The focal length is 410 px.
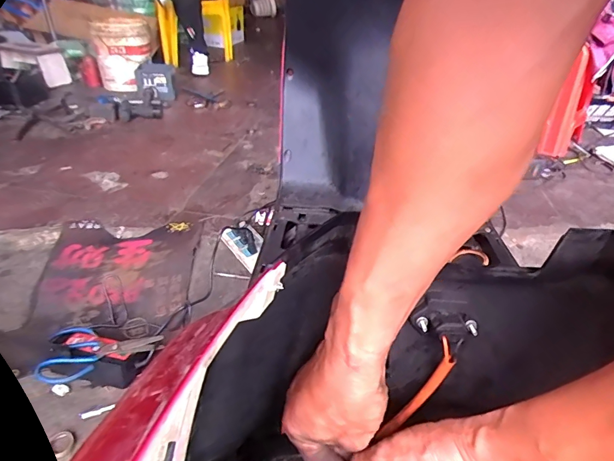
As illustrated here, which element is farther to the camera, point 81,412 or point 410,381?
point 81,412

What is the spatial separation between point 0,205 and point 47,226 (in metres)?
0.205

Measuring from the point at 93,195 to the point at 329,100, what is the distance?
3.074ft

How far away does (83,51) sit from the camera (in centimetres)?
234.2

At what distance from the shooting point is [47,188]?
1.302m

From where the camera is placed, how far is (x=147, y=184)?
1.347 metres

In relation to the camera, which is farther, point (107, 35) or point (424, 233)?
point (107, 35)

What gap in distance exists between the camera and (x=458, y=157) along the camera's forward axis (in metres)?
0.191

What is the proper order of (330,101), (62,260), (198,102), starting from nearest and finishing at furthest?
(330,101) → (62,260) → (198,102)

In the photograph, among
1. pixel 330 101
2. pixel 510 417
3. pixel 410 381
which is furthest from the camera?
pixel 330 101

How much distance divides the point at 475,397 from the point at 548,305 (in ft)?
0.337

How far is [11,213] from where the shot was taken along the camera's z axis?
1180mm

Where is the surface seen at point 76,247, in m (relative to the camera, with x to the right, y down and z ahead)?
(-0.601, 0.043, 1.079)

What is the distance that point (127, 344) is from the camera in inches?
32.17

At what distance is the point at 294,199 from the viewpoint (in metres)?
0.736

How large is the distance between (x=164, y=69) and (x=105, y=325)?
1.612 metres

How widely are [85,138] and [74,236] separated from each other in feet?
2.330

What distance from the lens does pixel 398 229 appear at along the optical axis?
0.215m

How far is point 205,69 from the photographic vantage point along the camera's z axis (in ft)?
7.441

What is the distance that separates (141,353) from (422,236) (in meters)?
0.754

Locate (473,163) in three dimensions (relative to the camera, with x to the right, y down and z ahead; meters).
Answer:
(0.078, -0.031, 0.192)

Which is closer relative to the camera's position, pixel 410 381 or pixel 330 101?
pixel 410 381

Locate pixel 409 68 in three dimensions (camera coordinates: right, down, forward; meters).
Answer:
(0.047, -0.074, 0.186)
